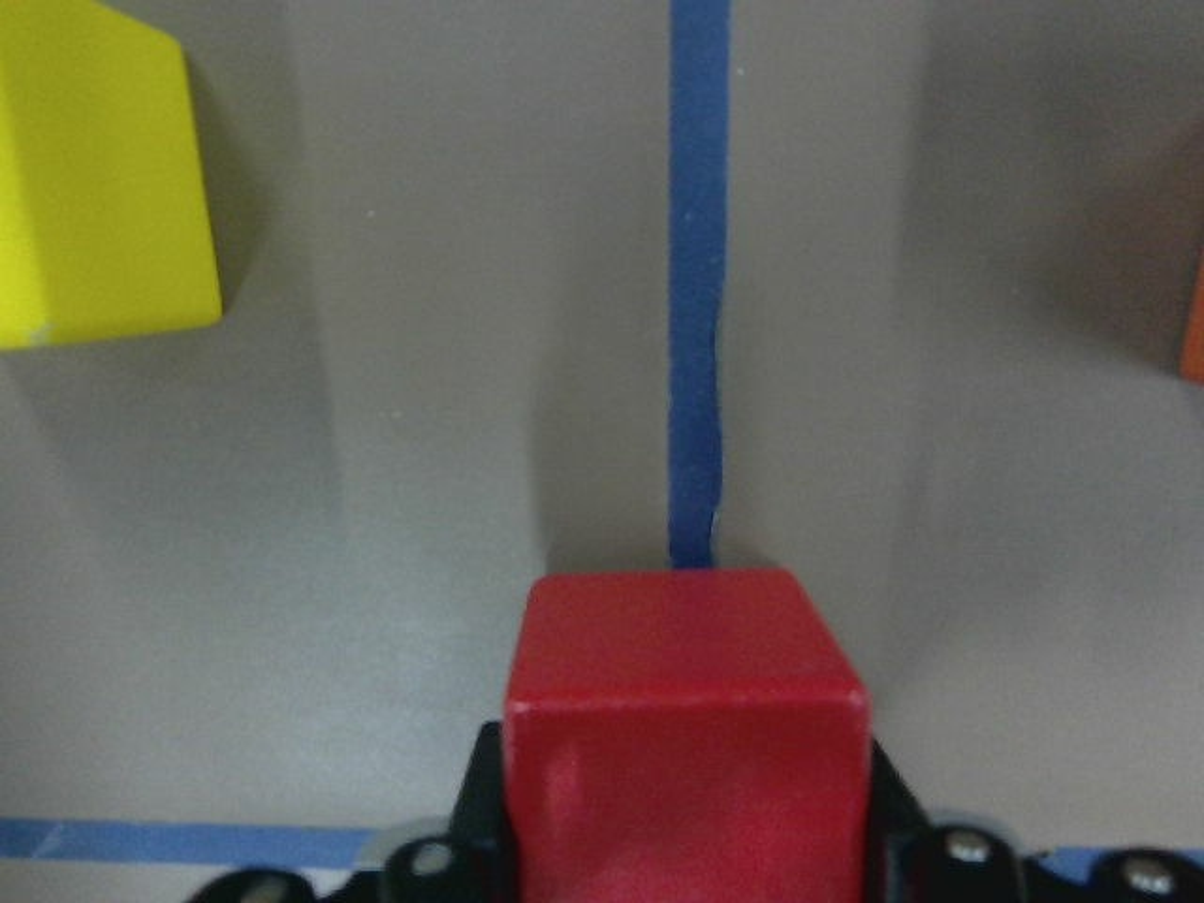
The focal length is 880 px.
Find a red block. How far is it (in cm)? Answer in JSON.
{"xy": [687, 728], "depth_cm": 12.0}
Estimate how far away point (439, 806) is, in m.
0.179
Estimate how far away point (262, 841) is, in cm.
18.4
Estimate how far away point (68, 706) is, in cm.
18.0
